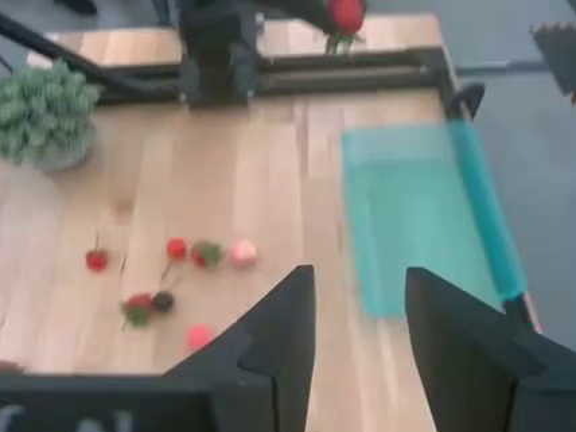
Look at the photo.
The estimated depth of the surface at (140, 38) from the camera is 796 mm.
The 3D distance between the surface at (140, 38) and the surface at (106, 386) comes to 866 mm.
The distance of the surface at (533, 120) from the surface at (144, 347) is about 1827 mm.
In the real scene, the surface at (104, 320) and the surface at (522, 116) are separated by 1831 mm, point to point.
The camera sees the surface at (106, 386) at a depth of 35 mm.
